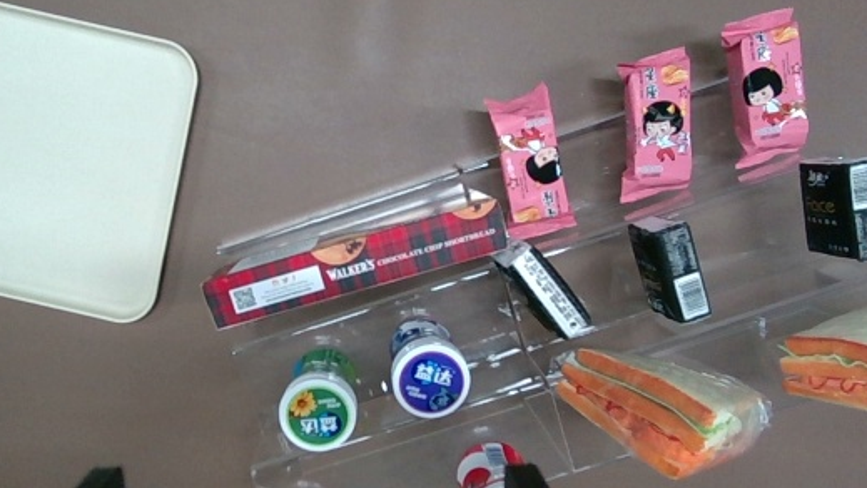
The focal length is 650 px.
How wide must the gripper open to fit around the sandwich @ (682,420)? Tell me briefly. Around 66 millimetres across.
Depth to the sandwich @ (682,420), please. Tell me briefly. 374 millimetres.
